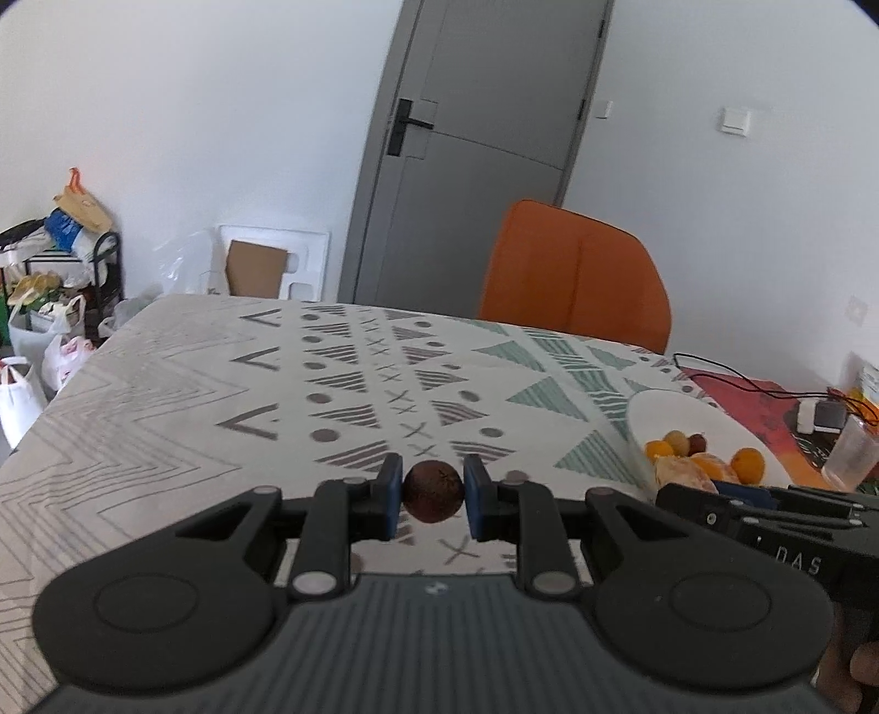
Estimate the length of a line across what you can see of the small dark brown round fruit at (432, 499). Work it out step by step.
Actual size: about 2.1 cm
Edges: (432, 460), (432, 523)
Size in the image = 523 - 460 = 63 px
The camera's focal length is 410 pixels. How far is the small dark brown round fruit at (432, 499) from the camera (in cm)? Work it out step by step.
Distance from the camera = focal length * actual size / size in the image = 410 * 2.1 / 63 = 13.7 cm
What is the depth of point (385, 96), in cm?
127.3
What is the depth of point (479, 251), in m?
1.680
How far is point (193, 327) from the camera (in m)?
0.337
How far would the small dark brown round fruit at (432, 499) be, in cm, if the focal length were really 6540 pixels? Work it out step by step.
Distance from the camera = focal length * actual size / size in the image = 6540 * 2.1 / 63 = 218.0 cm
